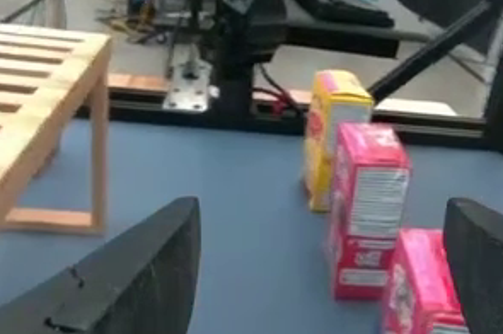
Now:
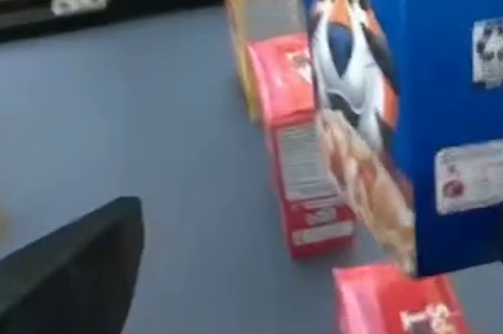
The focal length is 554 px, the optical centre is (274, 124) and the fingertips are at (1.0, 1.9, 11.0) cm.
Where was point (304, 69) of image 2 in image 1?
[380, 139]
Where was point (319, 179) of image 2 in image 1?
[379, 220]
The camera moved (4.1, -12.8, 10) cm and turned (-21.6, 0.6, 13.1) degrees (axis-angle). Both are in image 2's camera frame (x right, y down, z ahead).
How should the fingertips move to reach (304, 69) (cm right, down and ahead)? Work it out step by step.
Match in image 1: (380, 139)
Lens distortion: small
Corrected for the turn = (380, 139) rotated by (21.6, -0.6, -13.1) degrees = (357, -103)
Parallax in y = -103 - 69 = -172 px
Pixels from centre = -103 - 124 = -227 px
Depth = (focal length * move down - pixels from centre * move ahead) / parallax = (554 * (-12.8) - (-227) * 10) / (-172) = (-7091.2 - (-2270)) / (-172) = -4821.2 / (-172) = 28.0 cm
Right of the camera = (x - centre x) * depth / focal length = (304 - 274) * 28.0 / 554 = 1.5 cm
Down from the camera = (y - centre y) * depth / focal length = (69 - 124) * 28.0 / 554 = -2.8 cm
From the fingertips = (right, down, depth) - fingertips = (1.5, -2.8, 28.0) - (1.0, 1.9, 11.0) = (0.5, -4.7, 17.0) cm
Between the fingers? no
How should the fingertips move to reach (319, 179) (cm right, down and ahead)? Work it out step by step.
Match in image 1: (379, 220)
Lens distortion: small
Corrected for the turn = (379, 220) rotated by (21.6, -0.6, -13.1) degrees = (369, -16)
Parallax in y = -16 - 179 = -195 px
Pixels from centre = -16 - 124 = -140 px
Depth = (focal length * move down - pixels from centre * move ahead) / parallax = (554 * (-12.8) - (-140) * 10) / (-195) = (-7091.2 - (-1400)) / (-195) = -5691.2 / (-195) = 29.2 cm
Right of the camera = (x - centre x) * depth / focal length = (319 - 274) * 29.2 / 554 = 2.4 cm
Down from the camera = (y - centre y) * depth / focal length = (179 - 124) * 29.2 / 554 = 2.9 cm
From the fingertips = (right, down, depth) - fingertips = (2.4, 2.9, 29.2) - (1.0, 1.9, 11.0) = (1.4, 1.0, 18.2) cm
Between the fingers? no
